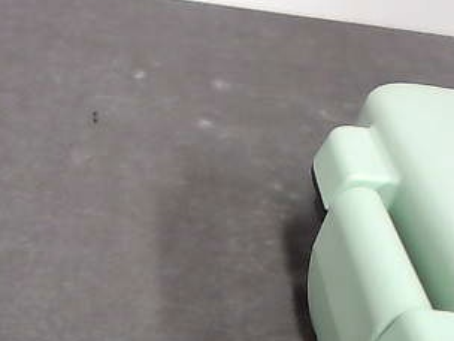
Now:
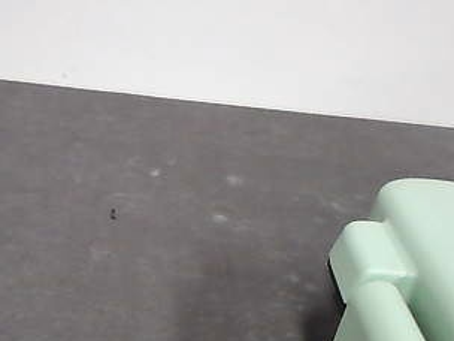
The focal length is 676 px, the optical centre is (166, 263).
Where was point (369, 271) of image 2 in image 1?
[352, 177]
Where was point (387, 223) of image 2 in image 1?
[373, 128]
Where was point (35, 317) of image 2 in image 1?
[13, 219]
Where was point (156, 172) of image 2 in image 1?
[140, 74]
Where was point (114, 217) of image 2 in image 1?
[95, 120]
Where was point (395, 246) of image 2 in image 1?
[379, 151]
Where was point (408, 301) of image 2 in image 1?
[388, 207]
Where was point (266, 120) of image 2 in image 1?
[257, 22]
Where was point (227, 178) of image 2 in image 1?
[214, 82]
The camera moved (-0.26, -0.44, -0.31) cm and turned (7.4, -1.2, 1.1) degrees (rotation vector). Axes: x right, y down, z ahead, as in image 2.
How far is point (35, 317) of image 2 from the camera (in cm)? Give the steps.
Match in image 1: (13, 219)
Lens distortion: small
With the camera's turn undone = (13, 219) rotated by (-7.4, 1.2, -1.1) degrees = (28, 309)
Disparity in y = 309 - 317 = -8 px, too small to triangulate
Estimated depth ≈ 35.1 cm
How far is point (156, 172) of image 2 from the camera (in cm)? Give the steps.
Match in image 1: (140, 74)
Lens distortion: small
With the camera's turn undone = (140, 74) rotated by (-7.4, 1.2, -1.1) degrees = (152, 166)
Disparity in y = 166 - 172 = -6 px, too small to triangulate
Estimated depth ≈ 53.1 cm
